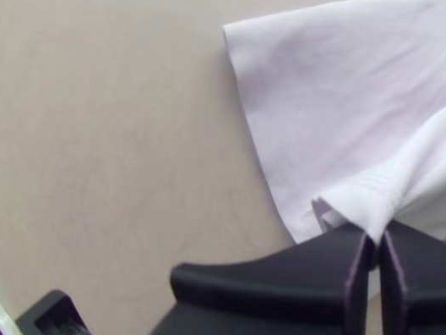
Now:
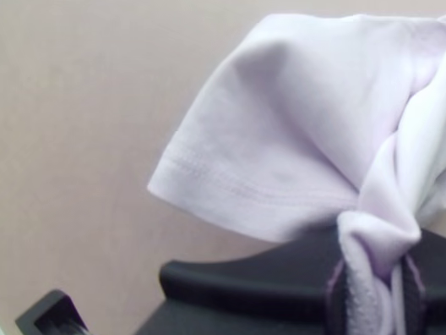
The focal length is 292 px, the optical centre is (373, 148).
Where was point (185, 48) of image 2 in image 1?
[163, 13]
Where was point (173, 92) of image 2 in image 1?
[146, 65]
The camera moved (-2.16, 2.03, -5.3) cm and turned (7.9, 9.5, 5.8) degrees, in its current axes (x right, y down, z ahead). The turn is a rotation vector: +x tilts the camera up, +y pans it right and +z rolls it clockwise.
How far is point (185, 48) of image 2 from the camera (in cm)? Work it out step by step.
Same point in image 1: (163, 13)
Lens distortion: too large to triangulate
Depth by eye: about 16.9 cm
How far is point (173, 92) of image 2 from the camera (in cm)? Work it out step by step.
Same point in image 1: (146, 65)
Lens distortion: too large to triangulate
Depth by eye: about 16.3 cm
